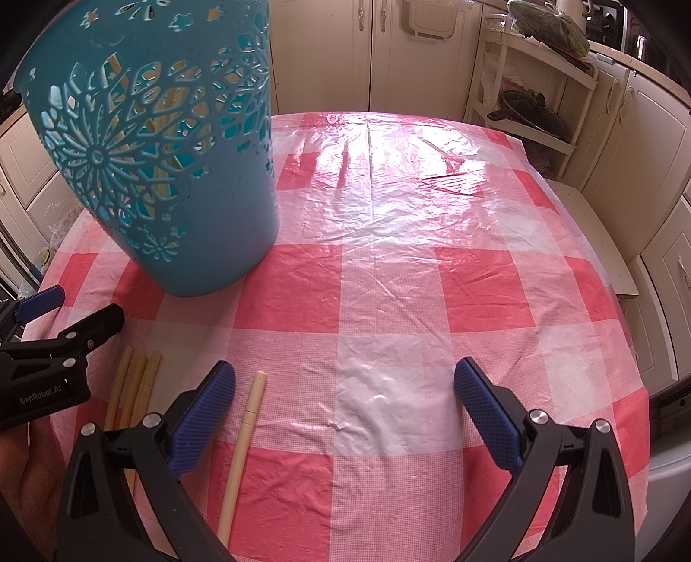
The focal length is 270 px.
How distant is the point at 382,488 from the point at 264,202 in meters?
0.144

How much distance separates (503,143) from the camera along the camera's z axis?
0.245m

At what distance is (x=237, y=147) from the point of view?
88 mm

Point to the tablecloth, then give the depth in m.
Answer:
(410, 276), 0.141 m

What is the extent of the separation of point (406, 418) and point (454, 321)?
5.4 centimetres

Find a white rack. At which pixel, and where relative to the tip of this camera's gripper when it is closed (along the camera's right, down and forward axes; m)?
(531, 108), offset (0.626, -0.647, 0.436)

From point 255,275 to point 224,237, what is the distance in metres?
0.034

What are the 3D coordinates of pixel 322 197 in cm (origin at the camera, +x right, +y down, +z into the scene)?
(-1.6, -6.5, 18.0)

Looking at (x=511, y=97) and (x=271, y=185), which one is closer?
(x=271, y=185)

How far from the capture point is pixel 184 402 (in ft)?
0.240

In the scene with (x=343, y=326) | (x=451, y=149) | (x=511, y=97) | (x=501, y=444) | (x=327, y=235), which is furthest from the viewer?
(x=511, y=97)

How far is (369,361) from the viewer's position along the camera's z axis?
11.6cm

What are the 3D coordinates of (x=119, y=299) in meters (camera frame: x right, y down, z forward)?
(-0.156, 0.007, 0.133)

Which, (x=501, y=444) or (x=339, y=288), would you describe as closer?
(x=501, y=444)

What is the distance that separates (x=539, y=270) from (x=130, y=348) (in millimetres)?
261

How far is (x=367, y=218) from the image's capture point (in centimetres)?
16.7

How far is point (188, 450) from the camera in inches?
2.40

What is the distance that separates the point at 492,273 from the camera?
142mm

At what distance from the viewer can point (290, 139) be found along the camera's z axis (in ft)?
0.769
